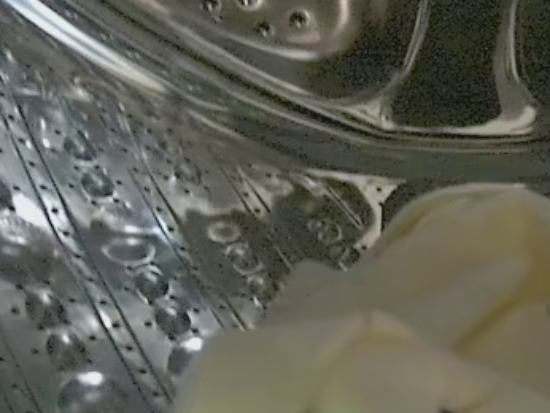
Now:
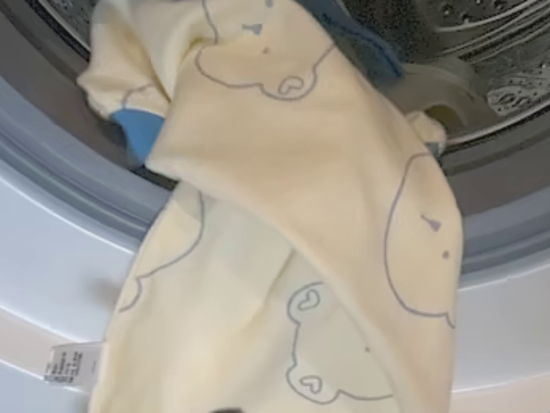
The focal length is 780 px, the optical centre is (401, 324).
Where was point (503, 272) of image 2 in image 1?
out of view
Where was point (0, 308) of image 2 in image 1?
out of view
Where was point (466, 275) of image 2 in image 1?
out of view
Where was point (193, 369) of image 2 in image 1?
out of view
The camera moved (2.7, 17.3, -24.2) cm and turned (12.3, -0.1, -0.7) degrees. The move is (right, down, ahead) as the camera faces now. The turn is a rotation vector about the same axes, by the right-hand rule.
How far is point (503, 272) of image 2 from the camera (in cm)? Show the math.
Same point in image 1: out of view, so can't triangulate
Depth by eye ≈ 31.8 cm
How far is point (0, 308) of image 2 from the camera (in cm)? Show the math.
Same point in image 1: out of view, so can't triangulate
Depth by eye ≈ 32.6 cm
